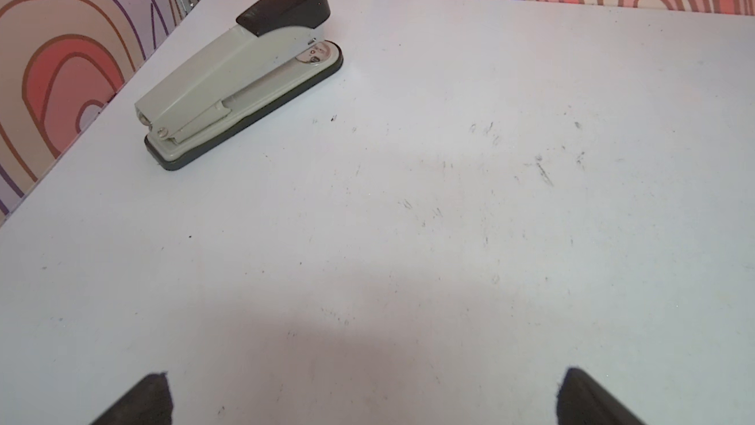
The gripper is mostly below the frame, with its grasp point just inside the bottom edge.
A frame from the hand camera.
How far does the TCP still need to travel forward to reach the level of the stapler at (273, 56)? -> Roughly 8.2 in.
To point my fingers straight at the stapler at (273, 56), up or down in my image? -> It's up.
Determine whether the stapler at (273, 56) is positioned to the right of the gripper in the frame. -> no
